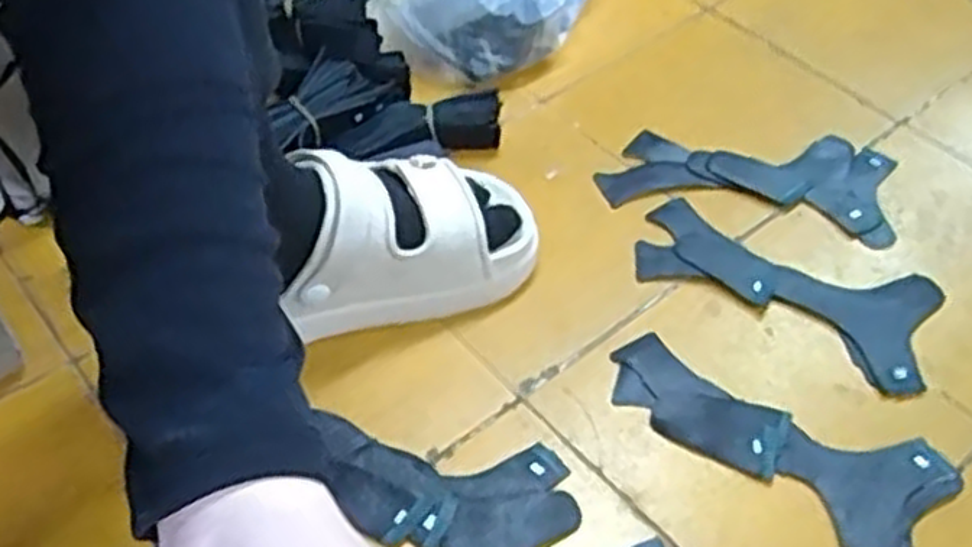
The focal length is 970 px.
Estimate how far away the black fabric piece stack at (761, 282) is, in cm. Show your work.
Edges: (634, 245), (913, 335)
Real size ≈ 19.7 cm
Size in pixels = √((913 - 634)² + (335 - 245)²) = 293 px
Distance = focal length × real size / size in pixels = 970 × 19.7 / 293 = 65.2 cm
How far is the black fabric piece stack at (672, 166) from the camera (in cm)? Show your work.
Edges: (594, 181), (894, 232)
Real size ≈ 22.5 cm
Size in pixels = √((894 - 594)² + (232 - 181)²) = 304 px
Distance = focal length × real size / size in pixels = 970 × 22.5 / 304 = 71.8 cm
